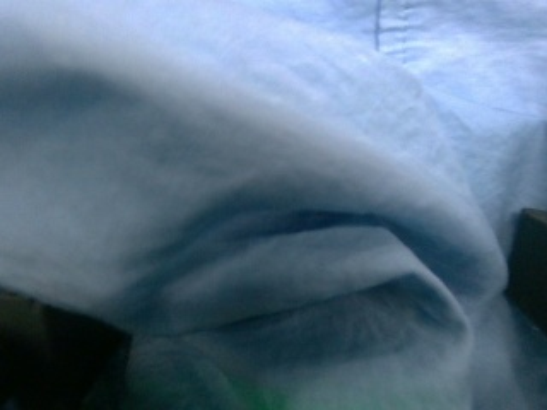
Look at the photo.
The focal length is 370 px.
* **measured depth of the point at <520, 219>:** 0.082 m.
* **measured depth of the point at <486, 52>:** 0.089 m.
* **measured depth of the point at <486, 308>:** 0.082 m.
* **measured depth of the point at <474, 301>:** 0.081 m.
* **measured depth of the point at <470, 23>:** 0.090 m.
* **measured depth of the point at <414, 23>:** 0.090 m.
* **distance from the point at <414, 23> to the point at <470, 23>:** 0.015 m.
